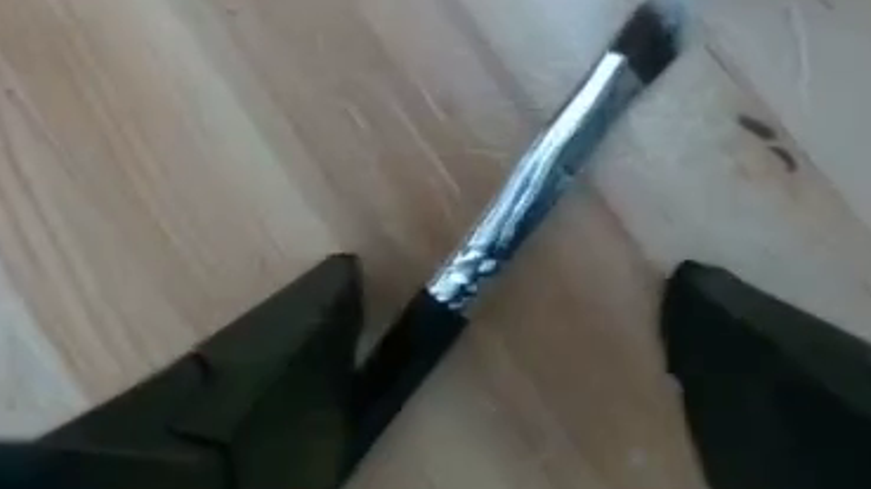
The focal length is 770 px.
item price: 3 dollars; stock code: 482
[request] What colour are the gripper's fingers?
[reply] Very dark, almost black
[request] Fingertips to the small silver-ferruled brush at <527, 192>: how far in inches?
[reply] That's about 0.8 inches.
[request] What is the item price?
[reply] The item price is 3 dollars.
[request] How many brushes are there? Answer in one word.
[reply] One
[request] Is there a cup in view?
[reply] No, there is no cup in view.
